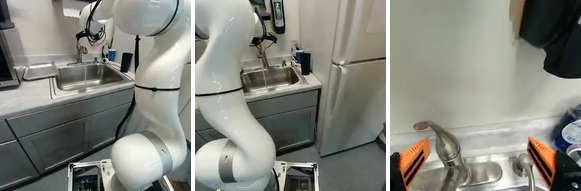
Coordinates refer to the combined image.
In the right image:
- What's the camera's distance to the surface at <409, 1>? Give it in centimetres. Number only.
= 17.5
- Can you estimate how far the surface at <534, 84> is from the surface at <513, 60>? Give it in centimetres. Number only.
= 8.9
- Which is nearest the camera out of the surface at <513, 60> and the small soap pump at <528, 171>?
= surface at <513, 60>
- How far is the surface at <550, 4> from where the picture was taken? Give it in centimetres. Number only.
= 16.0
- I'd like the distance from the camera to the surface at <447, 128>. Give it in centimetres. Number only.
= 35.7
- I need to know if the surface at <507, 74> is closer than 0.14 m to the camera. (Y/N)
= N
